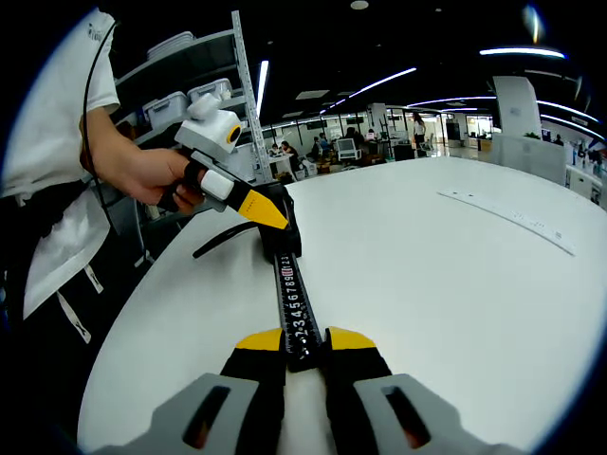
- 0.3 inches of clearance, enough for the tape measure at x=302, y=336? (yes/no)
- no
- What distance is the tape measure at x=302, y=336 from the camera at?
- 4.3 inches
